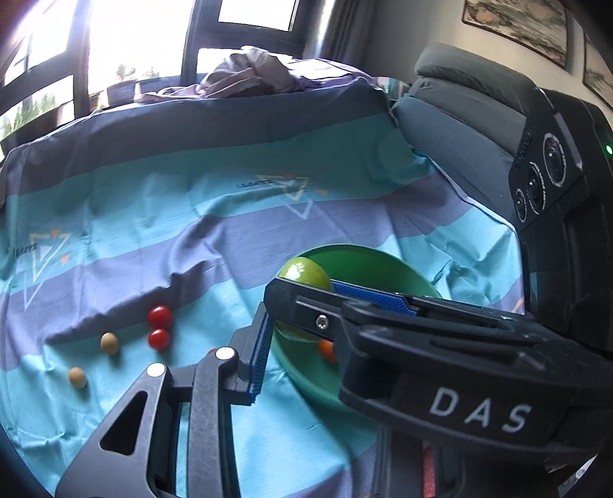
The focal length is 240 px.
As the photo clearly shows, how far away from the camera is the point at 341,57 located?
93.1 centimetres

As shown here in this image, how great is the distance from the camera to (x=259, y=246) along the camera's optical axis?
0.372 m

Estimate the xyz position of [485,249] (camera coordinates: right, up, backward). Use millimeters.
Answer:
(429, 2, -447)

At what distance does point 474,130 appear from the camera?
587mm

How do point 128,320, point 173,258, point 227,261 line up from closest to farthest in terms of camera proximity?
point 128,320
point 173,258
point 227,261

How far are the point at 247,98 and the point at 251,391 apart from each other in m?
0.609

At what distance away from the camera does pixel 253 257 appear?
352 millimetres

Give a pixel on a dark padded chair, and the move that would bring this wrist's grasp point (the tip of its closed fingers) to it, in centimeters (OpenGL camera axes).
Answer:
(460, 115), offset (56.3, 53.2, -48.9)

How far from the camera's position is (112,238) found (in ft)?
1.038

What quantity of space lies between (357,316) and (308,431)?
0.182 meters

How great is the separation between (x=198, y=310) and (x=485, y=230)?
0.629 metres

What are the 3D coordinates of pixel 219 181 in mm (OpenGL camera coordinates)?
(-198, 158, -491)

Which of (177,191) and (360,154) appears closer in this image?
(177,191)

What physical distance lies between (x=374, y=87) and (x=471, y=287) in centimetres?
57.1

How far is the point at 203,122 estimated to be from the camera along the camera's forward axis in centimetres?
47.2

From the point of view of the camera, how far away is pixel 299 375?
0.523ft

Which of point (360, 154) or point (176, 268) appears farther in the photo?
point (360, 154)

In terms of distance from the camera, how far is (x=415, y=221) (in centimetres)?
54.9
